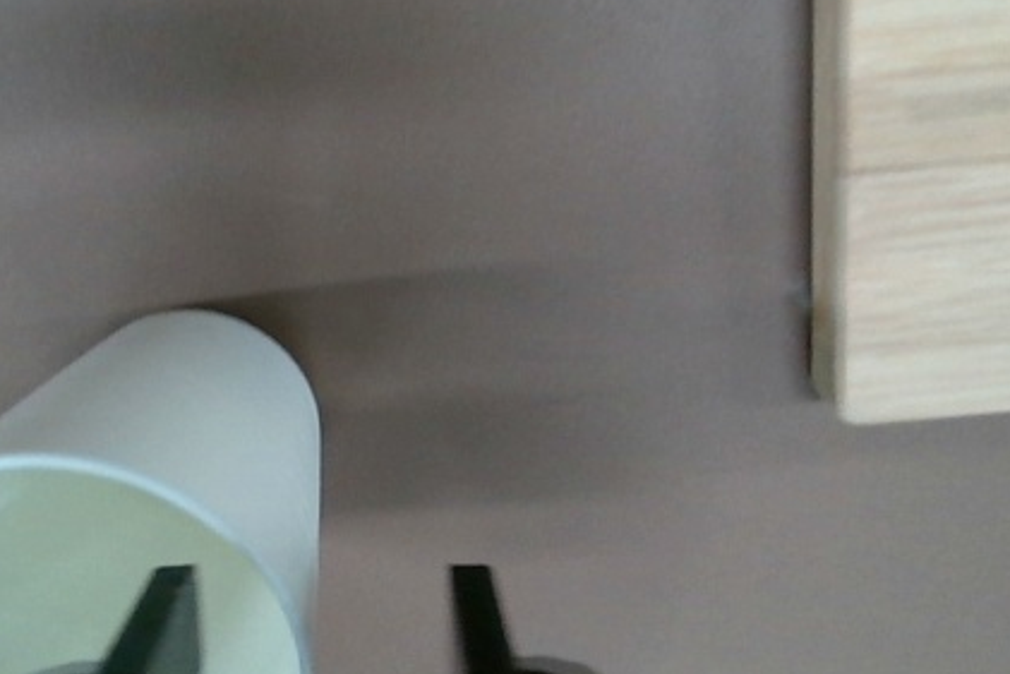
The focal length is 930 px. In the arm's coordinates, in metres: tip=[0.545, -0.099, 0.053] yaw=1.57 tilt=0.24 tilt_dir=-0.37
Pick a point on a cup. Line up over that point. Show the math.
Cup: at (166, 449)
Spot straight below the gripper: (320, 610)
Error right in the image ≈ -0.022 m
Error up in the image ≈ 0.038 m
Image right, in the arm's axes = (cos(yaw), sin(yaw)) = (cos(1.57), sin(1.57)) = (0.001, 1.000)
Image up, in the arm's axes = (-sin(yaw), cos(yaw)) = (-1.000, 0.001)
Move = error right × image right + error up × image up = -0.022 × (0.001, 1.000) + 0.038 × (-1.000, 0.001) = (-0.038, -0.022) m
Goal = tip + move = (0.545, -0.099) + (-0.038, -0.022) = (0.507, -0.121) m
Distance to move = √((-0.038)² + (-0.022)²) = 0.044 m
Already lined up (within 0.02 m)? 0.044 ≥ 0.02, so no
